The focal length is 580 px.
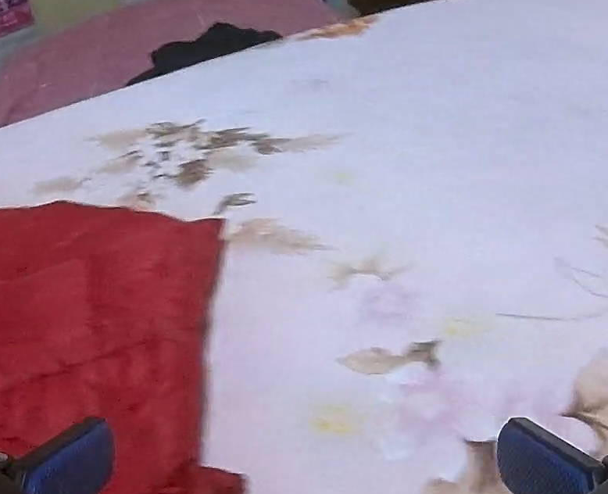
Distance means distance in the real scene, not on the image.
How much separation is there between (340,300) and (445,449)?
0.090m

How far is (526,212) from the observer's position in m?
0.297

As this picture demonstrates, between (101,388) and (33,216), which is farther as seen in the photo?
(33,216)

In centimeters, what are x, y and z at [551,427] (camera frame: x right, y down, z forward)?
(9.2, 6.6, 19.8)

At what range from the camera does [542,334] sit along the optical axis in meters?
0.233

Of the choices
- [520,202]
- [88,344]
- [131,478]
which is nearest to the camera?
[131,478]

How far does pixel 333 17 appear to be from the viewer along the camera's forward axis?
4.463ft

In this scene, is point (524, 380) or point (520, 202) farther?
point (520, 202)

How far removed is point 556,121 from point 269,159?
0.636ft

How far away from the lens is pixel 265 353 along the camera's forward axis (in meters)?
0.248

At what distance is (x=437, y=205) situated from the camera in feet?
1.026

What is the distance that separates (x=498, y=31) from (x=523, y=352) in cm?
38.1

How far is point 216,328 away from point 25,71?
1.547 m

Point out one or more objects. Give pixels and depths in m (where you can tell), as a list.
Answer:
- white floral bedsheet (581, 178): 0.315 m
- dark garment (213, 46)

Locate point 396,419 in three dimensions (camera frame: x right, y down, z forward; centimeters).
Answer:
(3.5, 6.4, 21.3)

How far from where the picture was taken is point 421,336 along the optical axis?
24.3 cm

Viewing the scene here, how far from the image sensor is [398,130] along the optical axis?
0.382m

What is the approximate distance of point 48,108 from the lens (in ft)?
4.035
